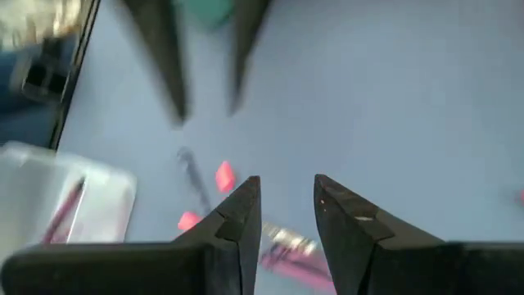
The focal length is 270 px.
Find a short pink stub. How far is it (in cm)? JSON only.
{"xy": [190, 216], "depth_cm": 25.6}
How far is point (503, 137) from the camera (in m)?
0.197
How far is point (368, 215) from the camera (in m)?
0.070
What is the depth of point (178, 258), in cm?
3.5
